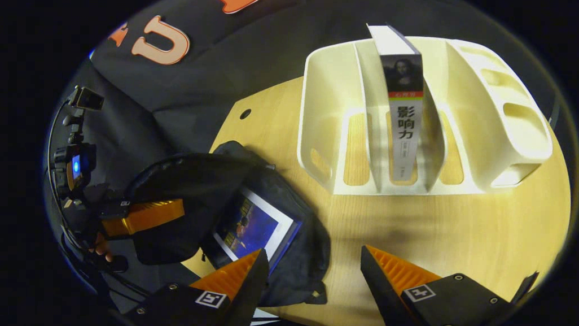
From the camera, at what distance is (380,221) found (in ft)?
0.76

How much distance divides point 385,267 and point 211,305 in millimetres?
106

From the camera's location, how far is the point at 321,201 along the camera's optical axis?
1.011 ft

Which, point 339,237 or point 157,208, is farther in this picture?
point 339,237

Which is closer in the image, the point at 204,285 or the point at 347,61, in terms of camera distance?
the point at 204,285

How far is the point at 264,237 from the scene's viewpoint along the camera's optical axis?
289 millimetres

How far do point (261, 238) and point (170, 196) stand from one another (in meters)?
0.18

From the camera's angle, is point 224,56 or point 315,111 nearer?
point 315,111

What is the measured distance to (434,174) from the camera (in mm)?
185

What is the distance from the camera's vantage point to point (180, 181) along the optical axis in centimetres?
19.0

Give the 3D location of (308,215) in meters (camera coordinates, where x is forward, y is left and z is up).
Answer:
(0.290, -0.031, -0.099)

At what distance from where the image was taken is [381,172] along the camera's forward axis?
0.27 meters

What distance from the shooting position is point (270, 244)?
0.900ft

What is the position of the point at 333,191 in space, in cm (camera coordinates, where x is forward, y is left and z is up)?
(30.4, -7.6, -5.6)

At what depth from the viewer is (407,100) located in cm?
11.7

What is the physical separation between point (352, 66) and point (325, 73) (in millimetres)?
51

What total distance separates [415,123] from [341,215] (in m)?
0.20

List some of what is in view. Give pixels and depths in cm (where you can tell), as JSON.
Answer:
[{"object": "white rack", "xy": [508, 140]}, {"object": "book", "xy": [406, 124], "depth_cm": 14.1}, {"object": "wooden table", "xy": [452, 225], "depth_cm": 16.1}]
